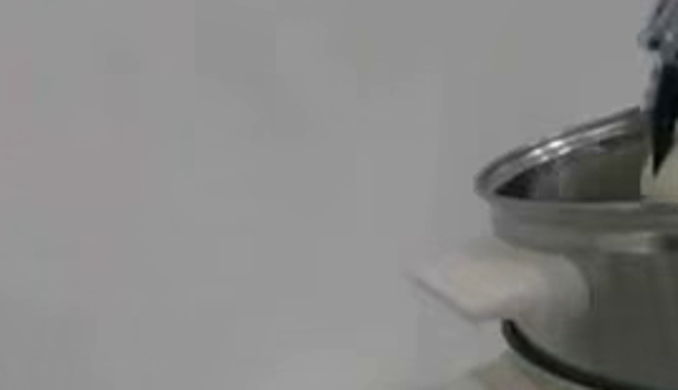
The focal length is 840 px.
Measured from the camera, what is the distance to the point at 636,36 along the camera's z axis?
0.71 meters

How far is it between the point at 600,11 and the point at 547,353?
404 millimetres

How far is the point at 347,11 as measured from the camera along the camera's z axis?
675 millimetres

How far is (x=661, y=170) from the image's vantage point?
486mm

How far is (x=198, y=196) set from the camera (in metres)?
0.68

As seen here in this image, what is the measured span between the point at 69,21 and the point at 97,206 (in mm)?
151

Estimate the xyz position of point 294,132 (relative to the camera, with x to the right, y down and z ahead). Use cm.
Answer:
(-3.8, -5.0, 68.1)

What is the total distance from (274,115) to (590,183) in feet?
0.88

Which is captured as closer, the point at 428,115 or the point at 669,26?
the point at 669,26

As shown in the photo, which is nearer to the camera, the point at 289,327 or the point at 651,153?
the point at 651,153

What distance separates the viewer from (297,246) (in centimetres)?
69.3

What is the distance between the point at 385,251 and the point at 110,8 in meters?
0.30

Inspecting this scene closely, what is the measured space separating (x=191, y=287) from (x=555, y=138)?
322 millimetres

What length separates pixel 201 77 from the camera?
0.67 m

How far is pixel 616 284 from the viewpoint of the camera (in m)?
0.33

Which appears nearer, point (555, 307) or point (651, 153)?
point (555, 307)

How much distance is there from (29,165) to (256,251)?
0.659ft

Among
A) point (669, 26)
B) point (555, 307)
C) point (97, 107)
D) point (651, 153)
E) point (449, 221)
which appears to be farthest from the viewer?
point (449, 221)

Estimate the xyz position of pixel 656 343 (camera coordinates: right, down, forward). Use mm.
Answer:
(113, 54, 322)

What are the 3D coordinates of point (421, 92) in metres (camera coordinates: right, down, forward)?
(0.062, -0.082, 0.692)

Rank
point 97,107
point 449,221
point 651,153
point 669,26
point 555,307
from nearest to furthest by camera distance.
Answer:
point 555,307 → point 669,26 → point 651,153 → point 97,107 → point 449,221

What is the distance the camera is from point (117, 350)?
26.91 inches

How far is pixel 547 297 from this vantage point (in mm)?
342
